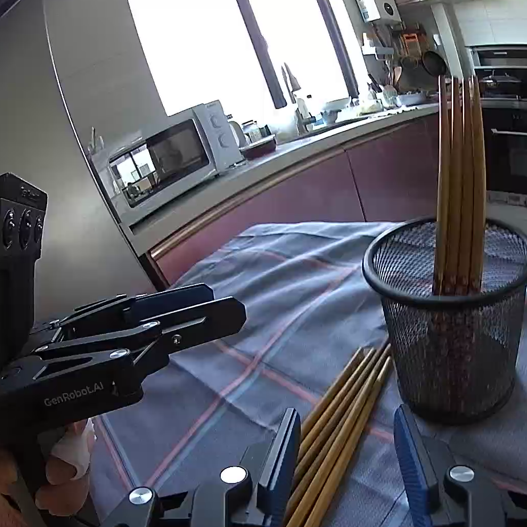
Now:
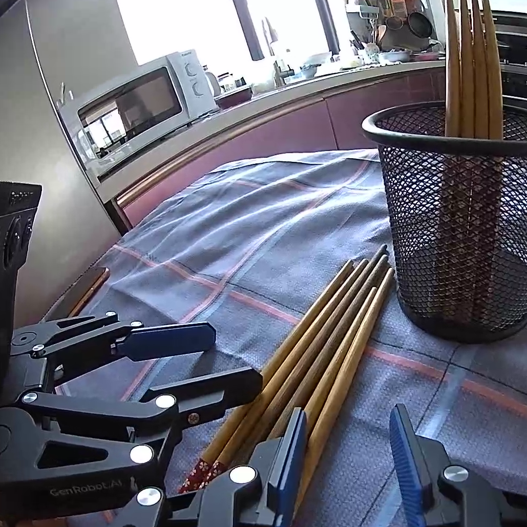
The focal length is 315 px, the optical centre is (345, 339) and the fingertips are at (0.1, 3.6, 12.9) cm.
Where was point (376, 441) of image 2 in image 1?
[372, 499]
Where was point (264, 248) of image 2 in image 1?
[290, 330]
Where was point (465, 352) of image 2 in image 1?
[446, 433]
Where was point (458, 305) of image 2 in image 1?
[440, 399]
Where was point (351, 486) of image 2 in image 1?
out of view
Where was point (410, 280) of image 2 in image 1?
[405, 372]
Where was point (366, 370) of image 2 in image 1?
[367, 445]
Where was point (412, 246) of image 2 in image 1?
[408, 340]
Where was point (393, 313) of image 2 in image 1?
[392, 397]
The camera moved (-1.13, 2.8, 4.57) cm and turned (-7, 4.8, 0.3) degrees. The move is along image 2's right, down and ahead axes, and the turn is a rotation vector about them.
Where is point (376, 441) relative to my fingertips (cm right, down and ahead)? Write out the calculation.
In image 1: (372, 499)
Lens distortion: too large to triangulate
Depth by eye ≈ 12.5 cm
Right of the camera ≈ 1.3 cm
Down from the camera ≈ 4.2 cm
From the fingertips = (right, down, depth) - fingertips = (1.3, 4.2, 12.5) - (0.1, 3.6, 12.9) = (1.2, 0.6, -0.4) cm
Would closing now pinch that exact spot? yes
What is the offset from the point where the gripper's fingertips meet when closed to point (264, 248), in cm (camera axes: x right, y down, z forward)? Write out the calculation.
In image 1: (290, 330)
Lens distortion: too large to triangulate
Depth by eye ≈ 23.2 cm
Right of the camera ≈ -6.3 cm
Down from the camera ≈ -7.1 cm
From the fingertips = (right, down, depth) - fingertips = (-6.3, -7.1, 23.2) - (0.1, 3.6, 12.9) = (-6.4, -10.7, 10.3) cm
Would closing now pinch that exact spot? no
